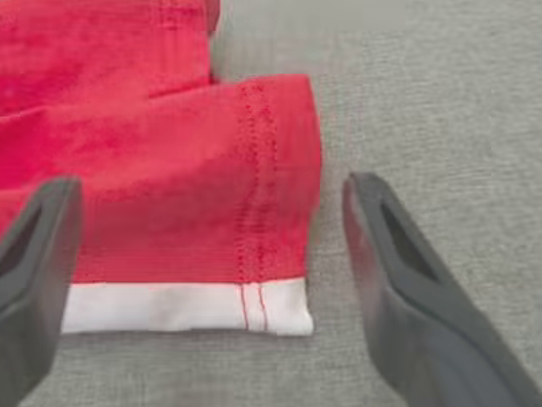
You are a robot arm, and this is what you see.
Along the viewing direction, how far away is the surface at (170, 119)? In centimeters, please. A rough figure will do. around 19 centimeters
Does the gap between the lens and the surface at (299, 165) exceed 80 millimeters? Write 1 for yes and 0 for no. 1
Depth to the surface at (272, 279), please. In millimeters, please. around 184 millimeters
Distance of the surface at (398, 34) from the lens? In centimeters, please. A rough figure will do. around 28 centimeters
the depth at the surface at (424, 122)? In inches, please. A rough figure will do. around 9 inches
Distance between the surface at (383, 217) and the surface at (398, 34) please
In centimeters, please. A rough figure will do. around 19 centimeters
